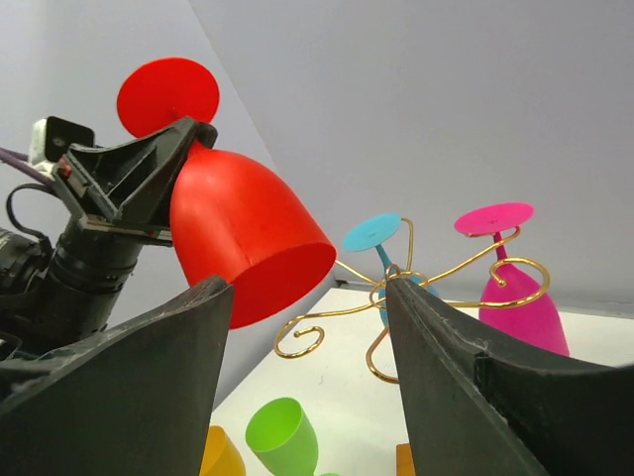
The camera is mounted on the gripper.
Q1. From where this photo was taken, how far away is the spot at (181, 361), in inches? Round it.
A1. 4 in.

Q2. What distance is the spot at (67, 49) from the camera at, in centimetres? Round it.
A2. 69 cm.

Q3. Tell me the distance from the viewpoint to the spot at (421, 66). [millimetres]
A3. 615 mm.

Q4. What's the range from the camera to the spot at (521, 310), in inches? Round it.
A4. 15 in.

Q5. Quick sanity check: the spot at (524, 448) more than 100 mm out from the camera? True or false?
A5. False.

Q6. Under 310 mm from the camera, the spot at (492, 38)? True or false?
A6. False.

